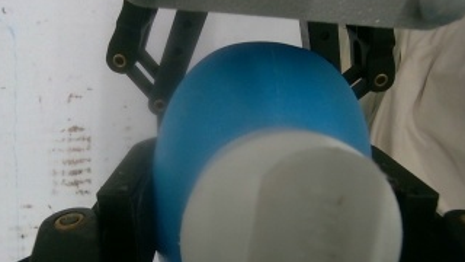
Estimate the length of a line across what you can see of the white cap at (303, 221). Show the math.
Physical size ≈ 4.1 cm
Edges: (183, 221), (400, 221)
Size in the image = 400 - 183 = 217 px
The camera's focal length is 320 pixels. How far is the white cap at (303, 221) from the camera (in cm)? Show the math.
Distance from the camera = focal length × physical size / size in the image = 320 × 4.1 / 217 = 6.0 cm
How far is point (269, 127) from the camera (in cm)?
6.7
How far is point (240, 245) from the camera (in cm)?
5.6
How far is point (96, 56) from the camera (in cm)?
33.1
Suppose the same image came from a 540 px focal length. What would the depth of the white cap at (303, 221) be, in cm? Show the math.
Distance from the camera = focal length × physical size / size in the image = 540 × 4.1 / 217 = 10.2 cm
